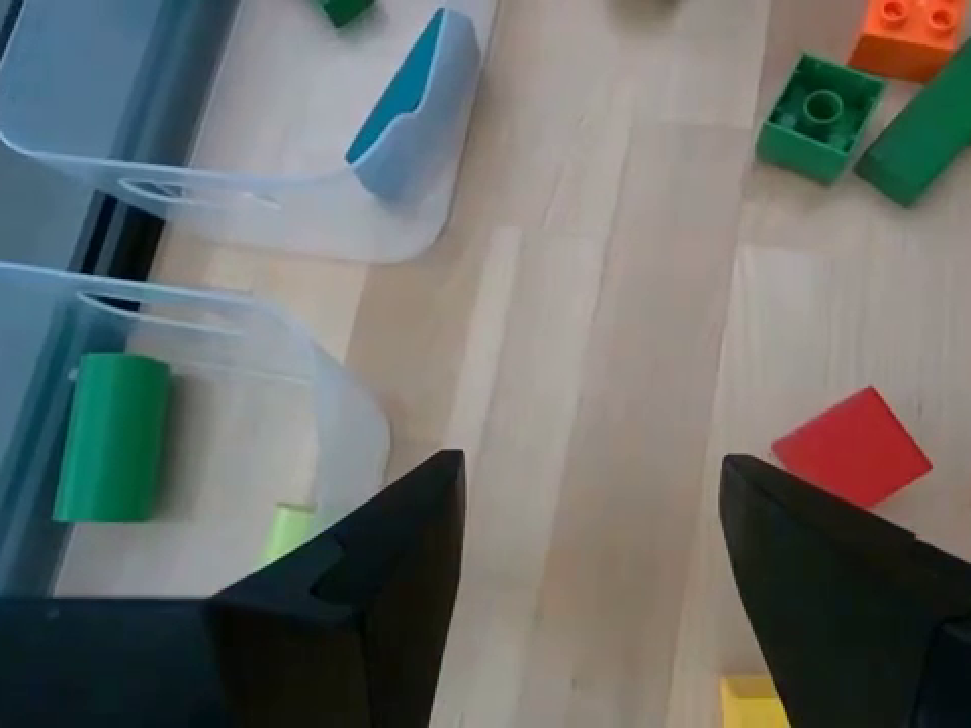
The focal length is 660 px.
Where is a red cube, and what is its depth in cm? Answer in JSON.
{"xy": [850, 451], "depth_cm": 19.7}
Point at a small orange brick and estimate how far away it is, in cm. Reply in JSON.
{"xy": [909, 33], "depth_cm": 23.3}
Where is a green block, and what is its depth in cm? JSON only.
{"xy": [959, 102], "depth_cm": 23.0}
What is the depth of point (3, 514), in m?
0.246
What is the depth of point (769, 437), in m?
0.230
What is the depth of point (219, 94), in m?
0.296
